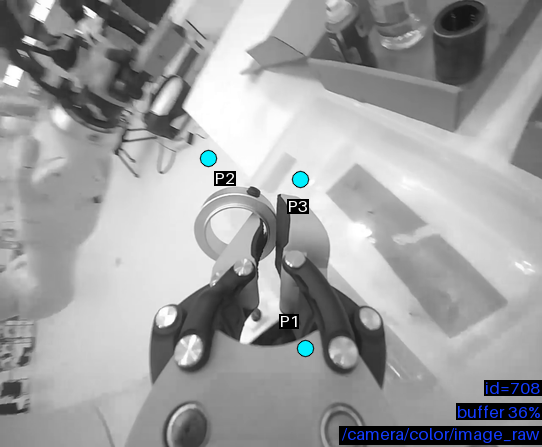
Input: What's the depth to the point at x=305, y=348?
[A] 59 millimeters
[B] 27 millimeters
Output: A
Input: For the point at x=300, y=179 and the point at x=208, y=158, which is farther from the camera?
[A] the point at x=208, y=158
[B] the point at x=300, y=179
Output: A
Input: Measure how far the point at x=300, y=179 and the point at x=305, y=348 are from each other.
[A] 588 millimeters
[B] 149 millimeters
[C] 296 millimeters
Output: C
